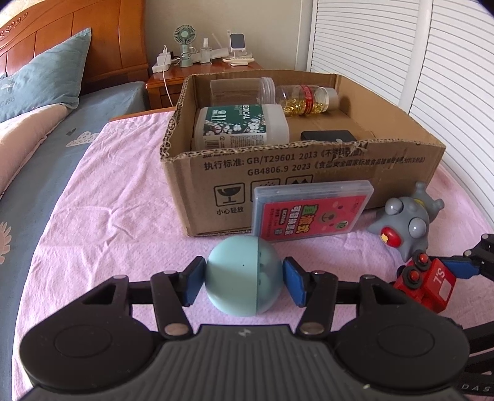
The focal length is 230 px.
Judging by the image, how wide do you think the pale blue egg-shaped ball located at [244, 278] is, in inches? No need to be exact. 2 in
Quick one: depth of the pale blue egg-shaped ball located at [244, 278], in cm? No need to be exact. 13 cm
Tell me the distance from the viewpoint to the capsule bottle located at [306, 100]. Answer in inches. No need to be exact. 11 in
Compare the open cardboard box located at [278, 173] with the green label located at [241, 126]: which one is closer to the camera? the open cardboard box
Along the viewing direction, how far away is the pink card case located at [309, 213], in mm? 158 mm
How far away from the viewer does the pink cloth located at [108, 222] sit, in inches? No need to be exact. 8 in
